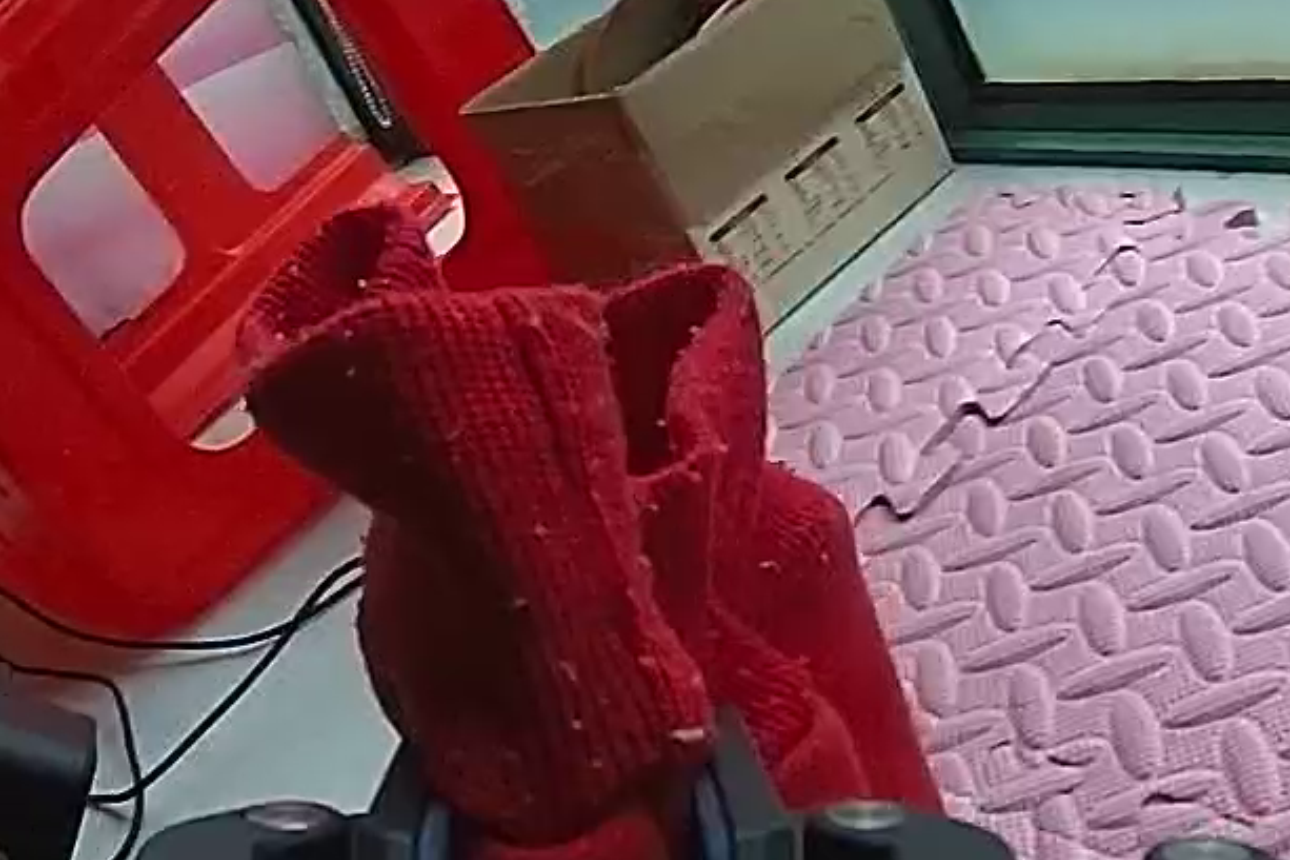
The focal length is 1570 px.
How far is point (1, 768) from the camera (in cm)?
23.7
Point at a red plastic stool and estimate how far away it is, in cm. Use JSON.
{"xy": [36, 436], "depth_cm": 69.9}
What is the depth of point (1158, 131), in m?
0.68
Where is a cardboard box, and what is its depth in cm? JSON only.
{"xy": [737, 114], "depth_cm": 72.2}
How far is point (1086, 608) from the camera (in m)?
0.45
